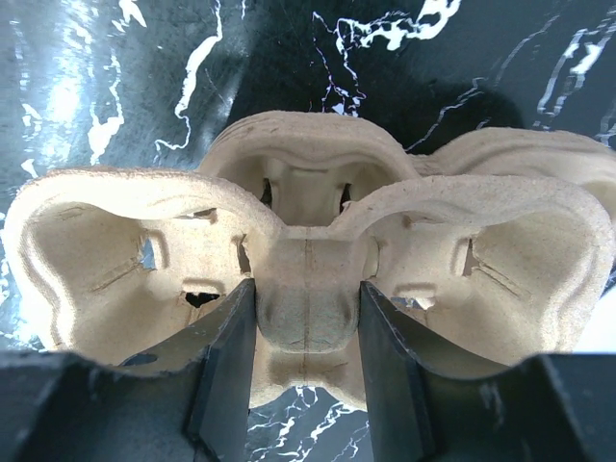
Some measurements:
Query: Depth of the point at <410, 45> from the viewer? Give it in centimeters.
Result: 19.9 cm
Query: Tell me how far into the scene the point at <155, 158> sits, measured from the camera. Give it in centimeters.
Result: 22.7 cm
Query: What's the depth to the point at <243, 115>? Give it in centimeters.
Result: 21.6 cm
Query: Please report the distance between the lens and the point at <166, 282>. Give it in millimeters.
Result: 173 mm
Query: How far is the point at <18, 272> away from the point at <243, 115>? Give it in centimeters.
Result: 13.4 cm
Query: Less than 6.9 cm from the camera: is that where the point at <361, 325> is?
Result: No
